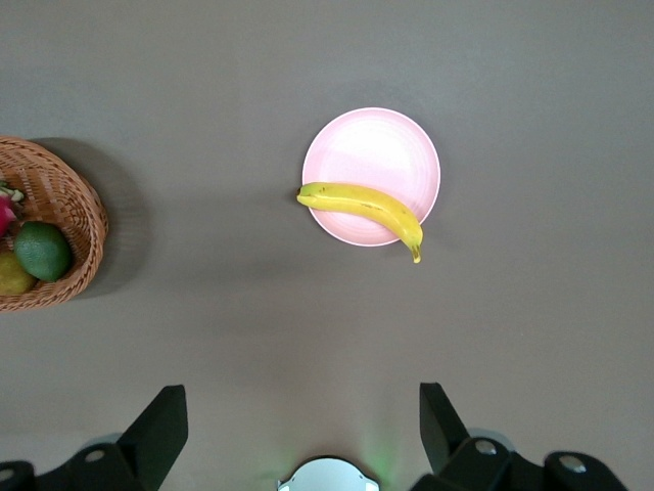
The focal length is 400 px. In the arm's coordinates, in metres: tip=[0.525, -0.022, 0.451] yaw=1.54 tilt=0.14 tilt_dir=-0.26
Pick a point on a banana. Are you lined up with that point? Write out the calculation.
Banana: at (330, 196)
Where the gripper would land: (328, 213)
Gap right in the picture ≈ 0.003 m
Gap up in the picture ≈ 0.028 m
Picture right, in the arm's axes = (cos(yaw), sin(yaw)) = (cos(1.54), sin(1.54)) = (0.031, 1.000)
Picture up, in the arm's axes = (-sin(yaw), cos(yaw)) = (-1.000, 0.031)
Move = gap right · picture right + gap up · picture up = 0.003 · (0.031, 1.000) + 0.028 · (-1.000, 0.031) = (-0.028, 0.004) m
Goal = tip + move = (0.525, -0.022) + (-0.028, 0.004) = (0.497, -0.018) m
Length of the move = √((-0.028)² + 0.004²) = 0.028 m
Lined up (within 0.02 m)? 0.028 ≥ 0.02, so no
